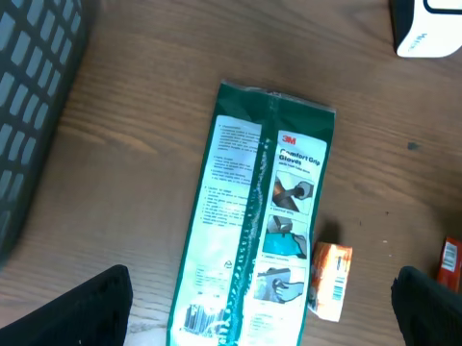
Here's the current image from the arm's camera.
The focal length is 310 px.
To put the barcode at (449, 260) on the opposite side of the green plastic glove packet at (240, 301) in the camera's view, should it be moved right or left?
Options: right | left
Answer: left
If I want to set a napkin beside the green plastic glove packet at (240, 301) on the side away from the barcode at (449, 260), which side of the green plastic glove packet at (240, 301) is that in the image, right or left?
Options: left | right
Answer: left
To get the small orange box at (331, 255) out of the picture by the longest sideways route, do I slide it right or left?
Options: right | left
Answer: left
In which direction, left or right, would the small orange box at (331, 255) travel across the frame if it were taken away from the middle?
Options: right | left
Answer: right
